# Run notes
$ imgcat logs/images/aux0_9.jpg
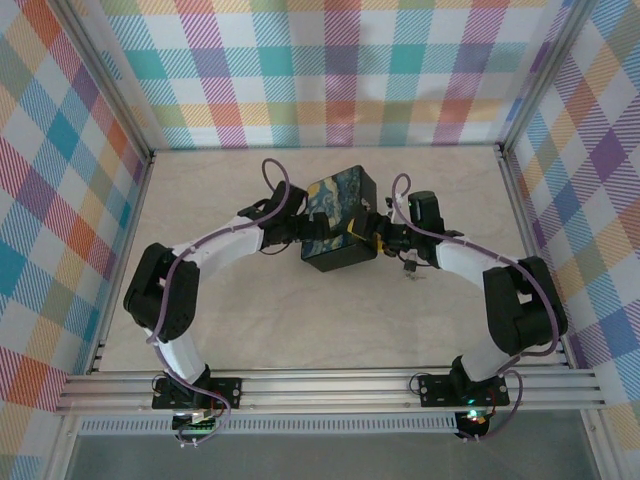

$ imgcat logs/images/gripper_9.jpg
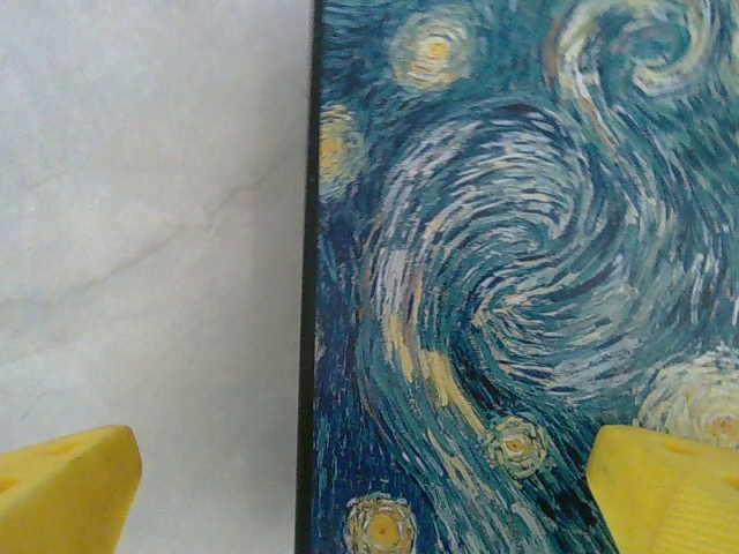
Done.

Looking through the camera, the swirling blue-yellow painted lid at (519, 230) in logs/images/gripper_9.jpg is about 10.2 centimeters away.
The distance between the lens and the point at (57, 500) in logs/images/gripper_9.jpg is 7.0 centimeters.
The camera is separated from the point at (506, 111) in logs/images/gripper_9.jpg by 10.5 centimeters.
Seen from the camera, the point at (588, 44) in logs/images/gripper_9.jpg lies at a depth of 10.3 centimeters.
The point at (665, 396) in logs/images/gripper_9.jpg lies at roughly 9.4 centimeters from the camera.
